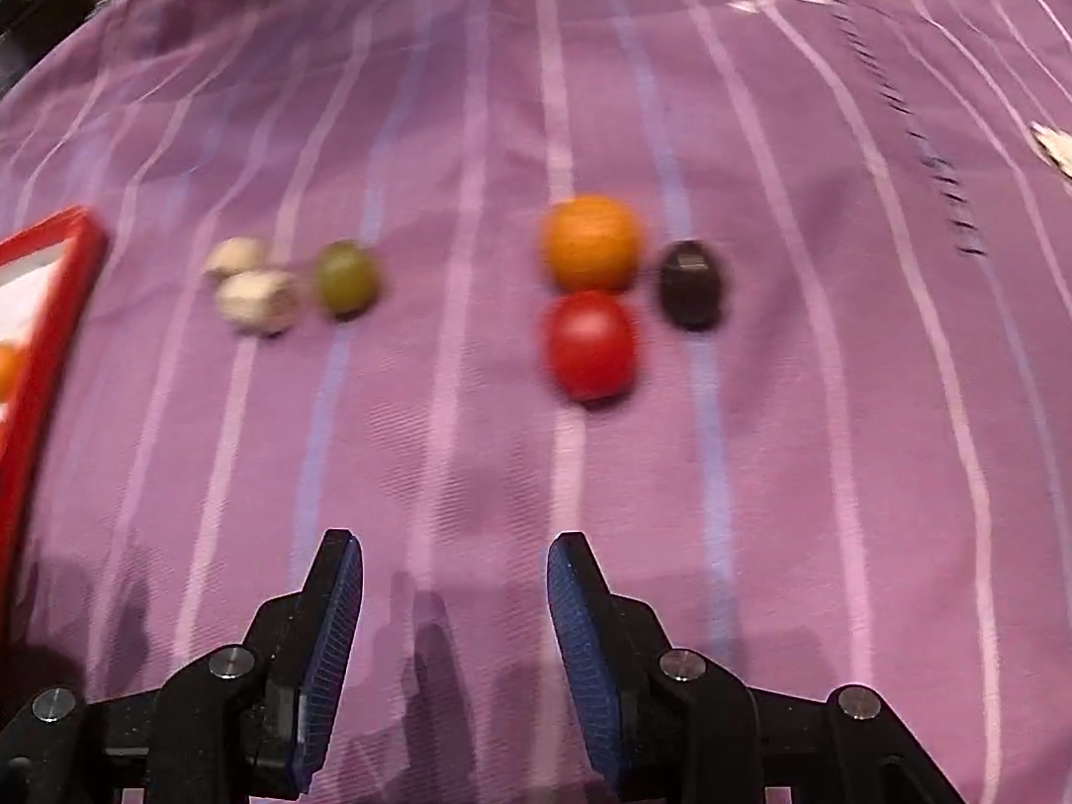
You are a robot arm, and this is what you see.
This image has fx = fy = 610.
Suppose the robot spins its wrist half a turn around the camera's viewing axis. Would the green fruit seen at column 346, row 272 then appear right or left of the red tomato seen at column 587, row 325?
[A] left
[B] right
[B] right
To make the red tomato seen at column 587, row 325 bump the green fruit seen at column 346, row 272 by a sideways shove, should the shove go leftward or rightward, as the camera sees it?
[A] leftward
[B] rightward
[A] leftward
